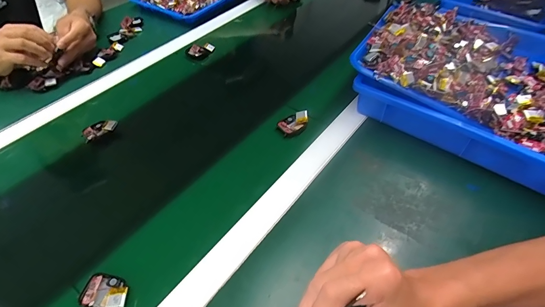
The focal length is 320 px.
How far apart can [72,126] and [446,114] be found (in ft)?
2.505

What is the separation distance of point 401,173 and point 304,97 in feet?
0.714

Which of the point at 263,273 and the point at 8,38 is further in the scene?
the point at 8,38

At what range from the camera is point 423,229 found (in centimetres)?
40.1

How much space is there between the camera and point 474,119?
44.0 cm

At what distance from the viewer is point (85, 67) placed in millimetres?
660

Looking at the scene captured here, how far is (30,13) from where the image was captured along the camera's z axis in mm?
845

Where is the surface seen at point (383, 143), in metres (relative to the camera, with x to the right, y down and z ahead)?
(0.177, -0.016, 0.510)

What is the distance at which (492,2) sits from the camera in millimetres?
743

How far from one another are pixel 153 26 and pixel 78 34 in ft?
0.614

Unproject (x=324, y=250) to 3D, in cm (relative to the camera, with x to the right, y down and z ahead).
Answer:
(6.5, 12.0, 39.6)

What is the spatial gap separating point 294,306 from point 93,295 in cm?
22.1

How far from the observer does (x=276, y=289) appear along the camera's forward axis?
0.366 m

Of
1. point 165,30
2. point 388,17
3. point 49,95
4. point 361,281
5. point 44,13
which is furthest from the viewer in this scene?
point 44,13

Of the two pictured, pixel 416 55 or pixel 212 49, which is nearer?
pixel 416 55

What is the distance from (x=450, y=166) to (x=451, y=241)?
0.410 feet

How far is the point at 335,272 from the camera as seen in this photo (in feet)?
0.854

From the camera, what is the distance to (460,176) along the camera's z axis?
1.502 feet

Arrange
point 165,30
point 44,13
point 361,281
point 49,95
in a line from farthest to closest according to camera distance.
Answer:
1. point 44,13
2. point 165,30
3. point 49,95
4. point 361,281

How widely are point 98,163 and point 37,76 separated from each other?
0.461m

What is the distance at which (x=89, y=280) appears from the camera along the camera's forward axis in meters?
0.363

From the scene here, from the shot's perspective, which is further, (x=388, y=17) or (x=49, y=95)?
(x=49, y=95)

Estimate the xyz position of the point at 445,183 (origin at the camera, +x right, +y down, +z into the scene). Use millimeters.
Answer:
(245, 43, 452)
